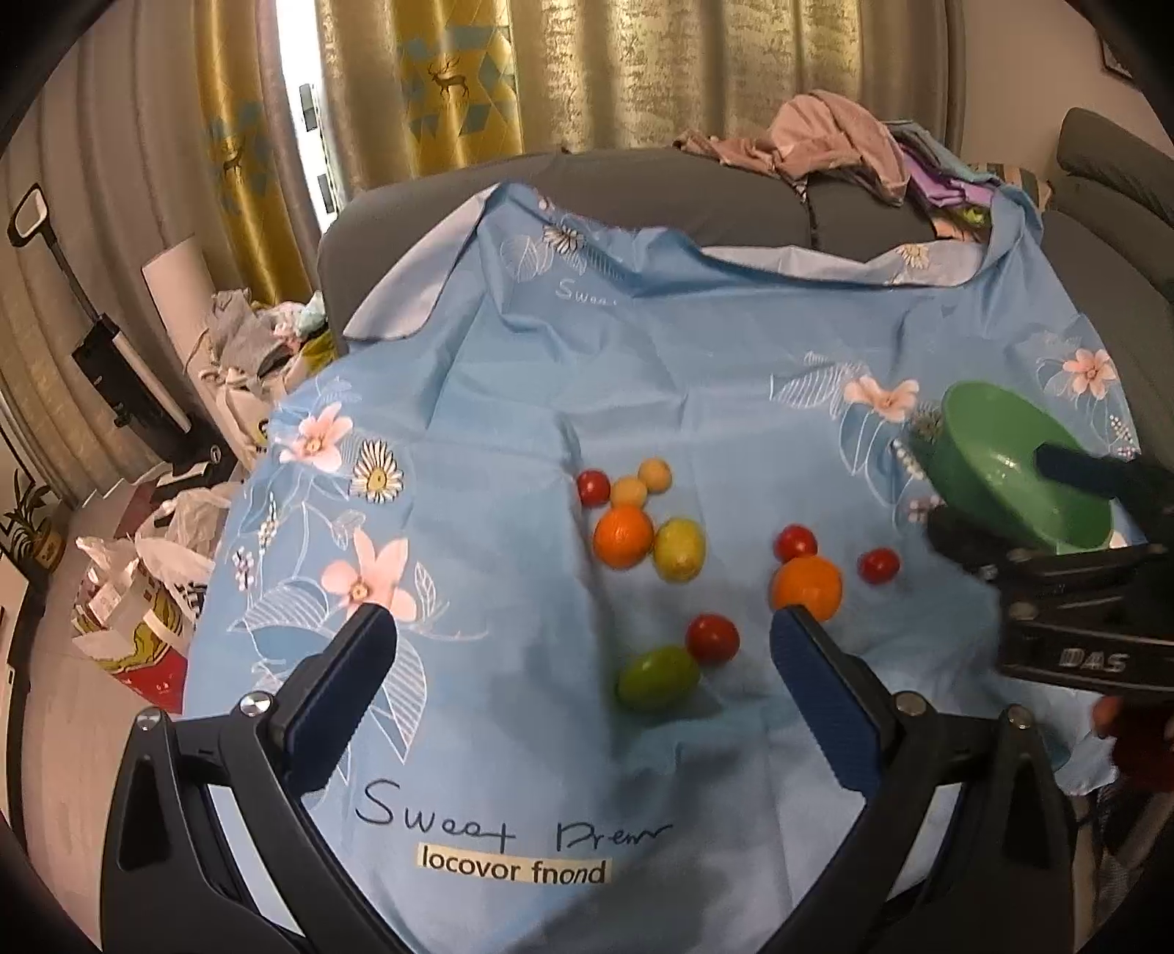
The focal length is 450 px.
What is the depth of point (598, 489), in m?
0.327
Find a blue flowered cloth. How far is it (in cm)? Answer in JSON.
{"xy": [660, 382], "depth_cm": 39.2}
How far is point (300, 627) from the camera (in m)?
0.266
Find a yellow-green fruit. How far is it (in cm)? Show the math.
Pixel: (678, 549)
Opposite edges: (679, 517), (679, 583)
Size in the image = 583 - 517 = 66 px
Real size ≈ 4.2 cm
Distance from the camera = focal length * real size / size in the image = 450 * 4.2 / 66 = 28.6 cm
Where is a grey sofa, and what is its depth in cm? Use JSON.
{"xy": [660, 191], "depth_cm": 54.5}
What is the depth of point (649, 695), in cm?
21.5
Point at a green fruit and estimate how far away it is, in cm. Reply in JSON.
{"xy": [656, 674], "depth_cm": 21.8}
